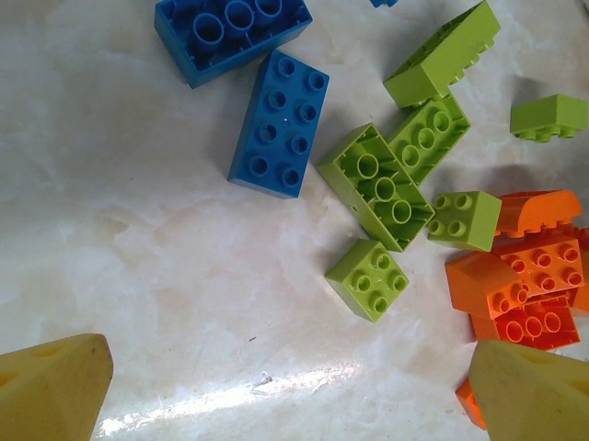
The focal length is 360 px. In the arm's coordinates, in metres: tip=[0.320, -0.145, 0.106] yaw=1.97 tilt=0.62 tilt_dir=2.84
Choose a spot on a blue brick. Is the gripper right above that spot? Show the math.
Blue brick: at (274, 144)
Where the gripper would land: (212, 293)
Offset right in the image ≈ 0.023 m
Offset up in the image ≈ 0.071 m
Image right, in the arm's axes = (cos(yaw), sin(yaw)) = (cos(1.97), sin(1.97)) = (-0.389, 0.921)
Image up, in the arm's axes = (-sin(yaw), cos(yaw)) = (-0.921, -0.389)
Move = offset right · image right + offset up · image up = 0.023 · (-0.389, 0.921) + 0.071 · (-0.921, -0.389) = (-0.074, -0.006) m
New position = tip + move = (0.320, -0.145) + (-0.074, -0.006) = (0.246, -0.151) m
Length of the move = √((-0.074)² + (-0.006)²) = 0.074 m
Lined up (within 0.02 m)? 0.074 ≥ 0.02, so no
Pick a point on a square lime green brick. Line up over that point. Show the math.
Square lime green brick: at (463, 224)
Where the gripper would land: (212, 293)
Offset right in the image ≈ 0.135 m
Offset up in the image ≈ 0.034 m
Image right, in the arm's axes = (cos(yaw), sin(yaw)) = (cos(1.97), sin(1.97)) = (-0.389, 0.921)
Image up, in the arm's axes = (-sin(yaw), cos(yaw)) = (-0.921, -0.389)
Move = offset right · image right + offset up · image up = 0.135 · (-0.389, 0.921) + 0.034 · (-0.921, -0.389) = (-0.084, 0.111) m
New position = tip + move = (0.320, -0.145) + (-0.084, 0.111) = (0.236, -0.034) m
Length of the move = √((-0.084)² + 0.111²) = 0.139 m
Lined up already (within 0.02 m)? 0.139 ≥ 0.02, so no
